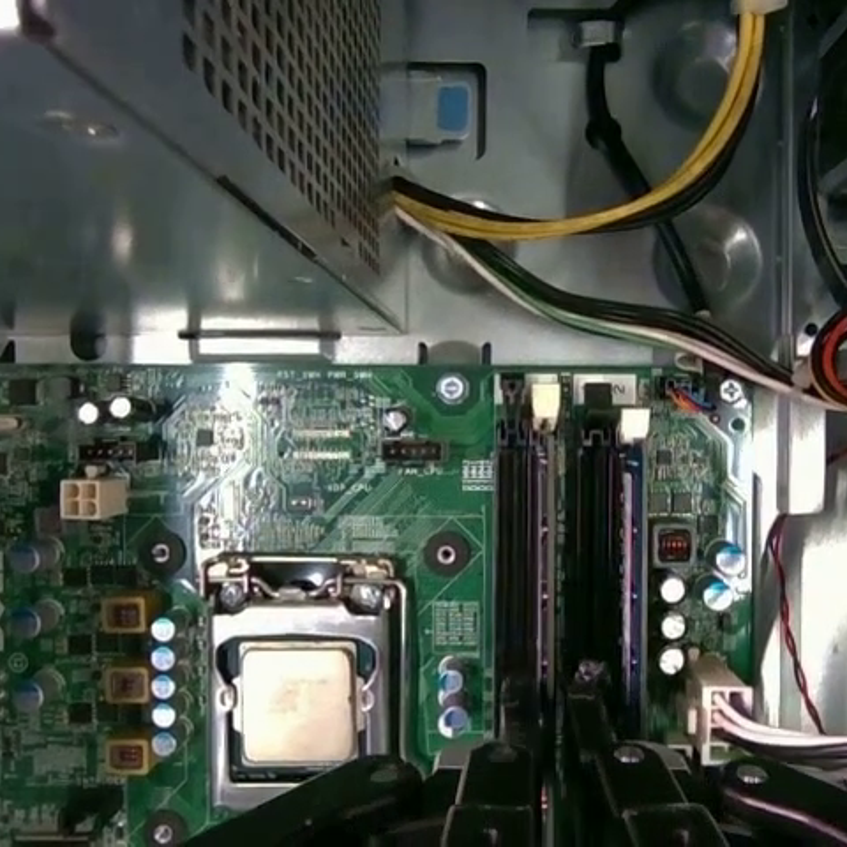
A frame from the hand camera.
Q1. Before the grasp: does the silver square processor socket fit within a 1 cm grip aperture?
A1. No

